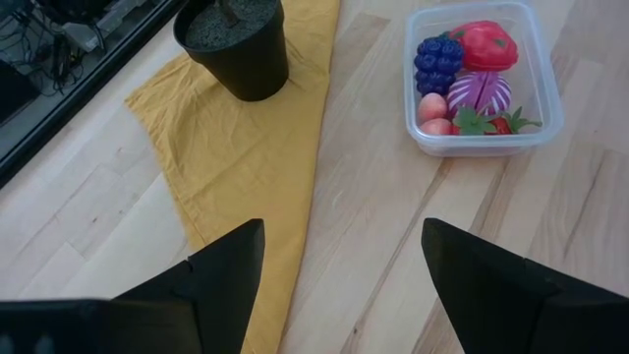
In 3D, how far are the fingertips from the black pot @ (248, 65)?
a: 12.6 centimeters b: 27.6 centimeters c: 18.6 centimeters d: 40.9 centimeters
b

